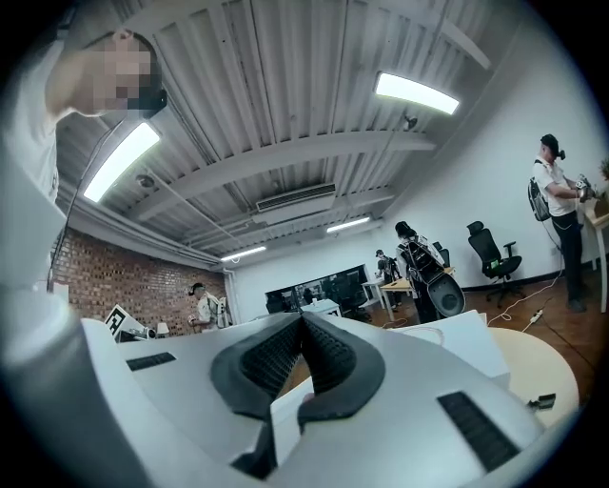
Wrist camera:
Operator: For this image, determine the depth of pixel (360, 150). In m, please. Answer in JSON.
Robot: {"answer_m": 1.79}
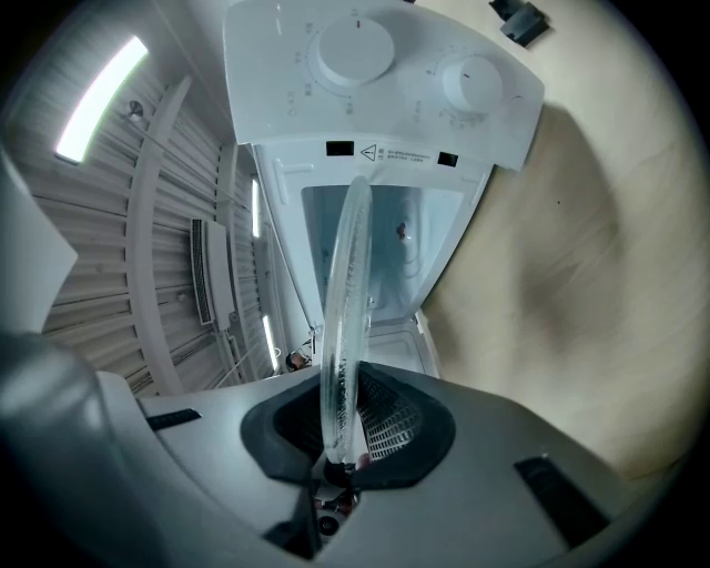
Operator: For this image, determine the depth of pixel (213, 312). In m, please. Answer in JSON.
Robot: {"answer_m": 2.00}
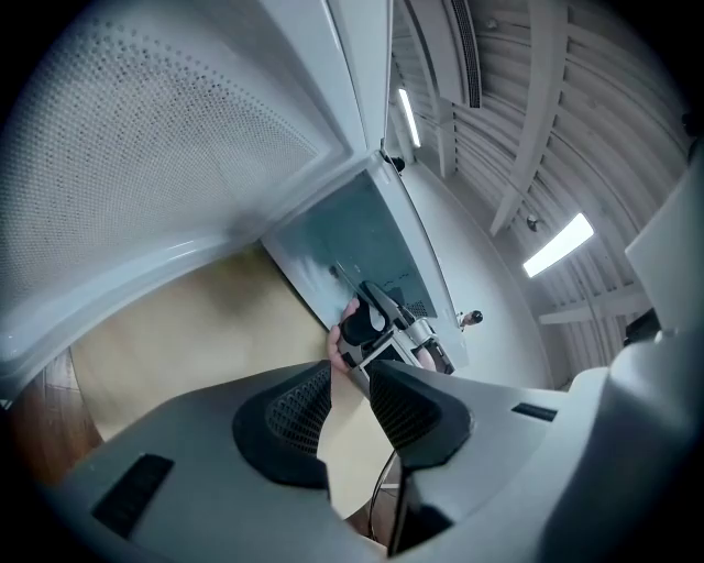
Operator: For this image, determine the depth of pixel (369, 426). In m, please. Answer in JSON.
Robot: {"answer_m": 0.33}
